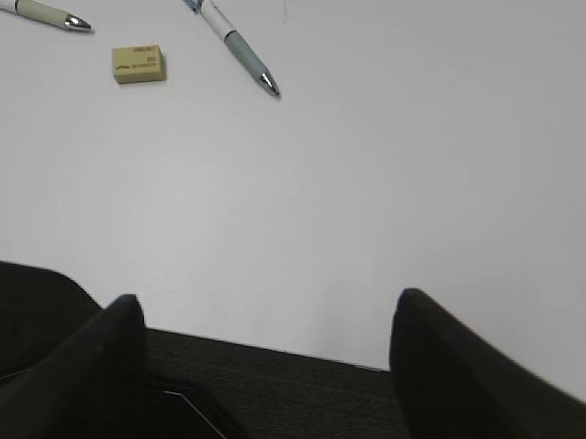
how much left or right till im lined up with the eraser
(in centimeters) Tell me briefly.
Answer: 8.0 centimeters to the left, more or less.
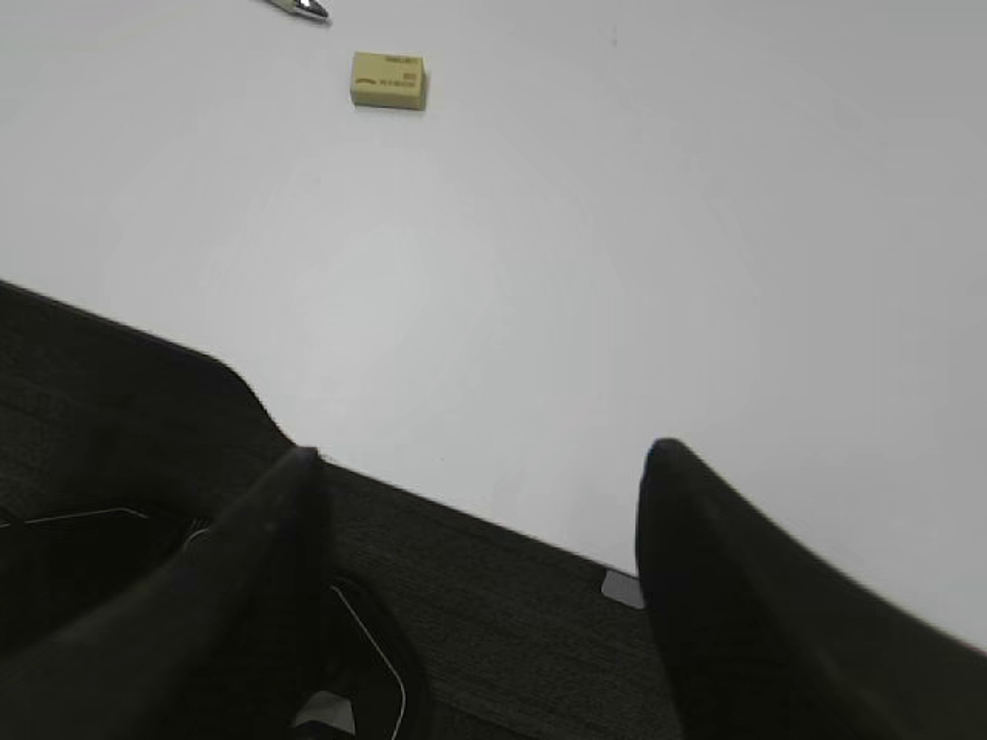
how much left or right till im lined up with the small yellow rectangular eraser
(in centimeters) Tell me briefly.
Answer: 4.0 centimeters to the left, more or less.
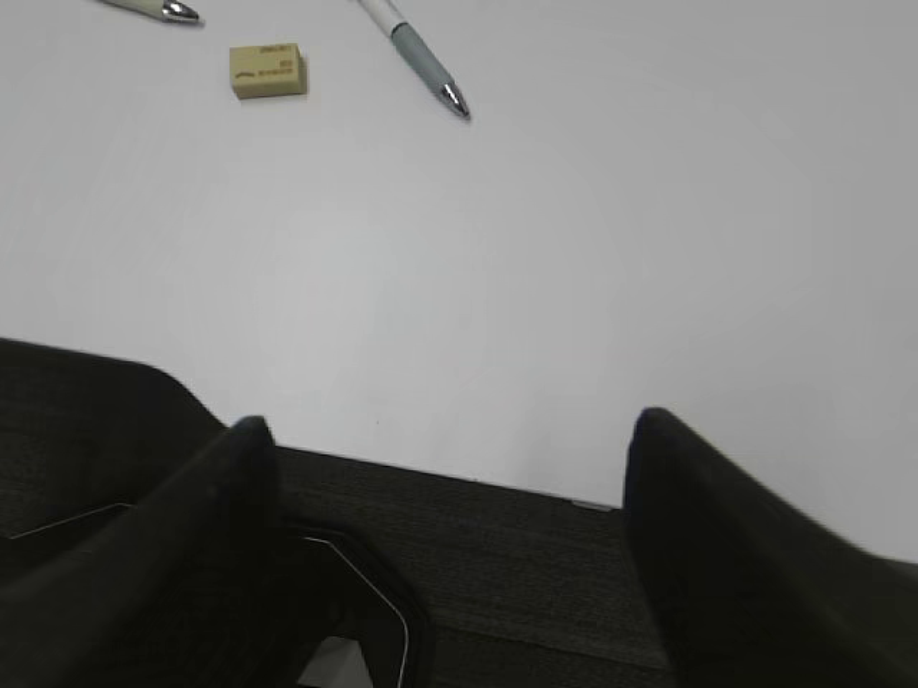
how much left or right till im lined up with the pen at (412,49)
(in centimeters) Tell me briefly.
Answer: 1.5 centimeters to the left, more or less.
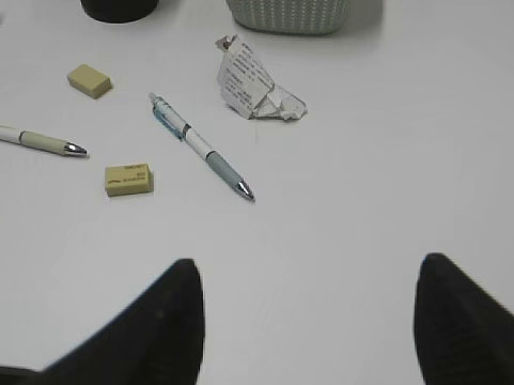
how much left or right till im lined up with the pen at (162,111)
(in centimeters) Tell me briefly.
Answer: 12.2 centimeters to the left, more or less.
